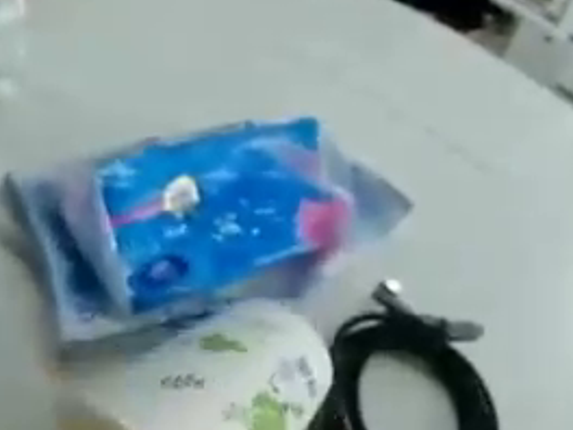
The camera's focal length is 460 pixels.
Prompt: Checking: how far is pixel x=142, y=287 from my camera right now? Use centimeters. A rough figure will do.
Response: 18 cm

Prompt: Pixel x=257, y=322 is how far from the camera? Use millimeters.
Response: 149 mm

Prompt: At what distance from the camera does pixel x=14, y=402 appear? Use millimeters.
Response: 149 mm

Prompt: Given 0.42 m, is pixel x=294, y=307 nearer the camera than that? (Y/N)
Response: Y

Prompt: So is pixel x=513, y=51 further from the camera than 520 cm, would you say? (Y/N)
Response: N

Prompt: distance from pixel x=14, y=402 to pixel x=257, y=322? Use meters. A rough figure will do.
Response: 0.11 m

